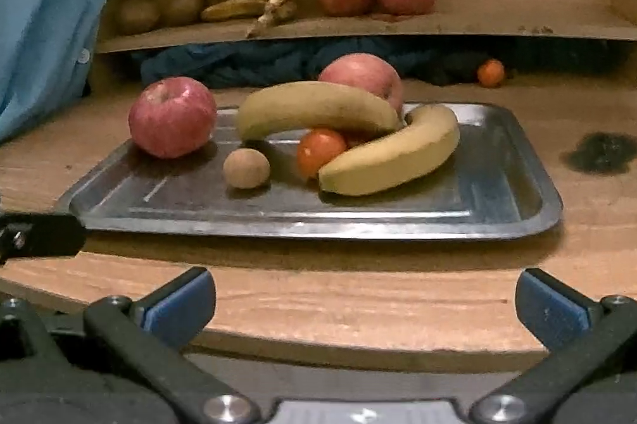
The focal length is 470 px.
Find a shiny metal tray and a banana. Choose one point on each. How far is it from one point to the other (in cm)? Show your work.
Shiny metal tray: pixel (495, 189), depth: about 27.0 cm
Banana: pixel (418, 149), depth: about 27.3 cm
Offset in the image plane: about 5.1 cm
Depth offset = 27.3 - 27.0 = 0.3 cm
Total distance = sqrt(offset in the image plane^2 + depth offset^2) = sqrt(5.1^2 + 0.3^2) = 5.1 cm
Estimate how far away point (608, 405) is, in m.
0.05
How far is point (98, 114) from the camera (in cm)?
46.2
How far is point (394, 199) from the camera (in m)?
0.27
